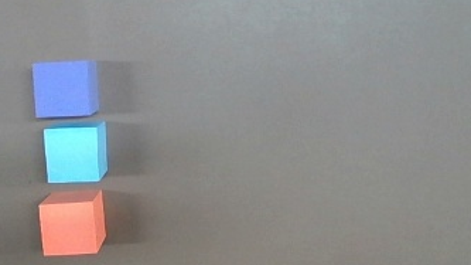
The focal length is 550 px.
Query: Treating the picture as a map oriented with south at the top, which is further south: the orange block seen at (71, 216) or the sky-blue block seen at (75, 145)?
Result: The sky-blue block.
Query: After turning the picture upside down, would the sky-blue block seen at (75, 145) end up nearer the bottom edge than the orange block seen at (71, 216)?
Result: Yes.
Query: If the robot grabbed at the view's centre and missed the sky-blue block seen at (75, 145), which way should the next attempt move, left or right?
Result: Left.
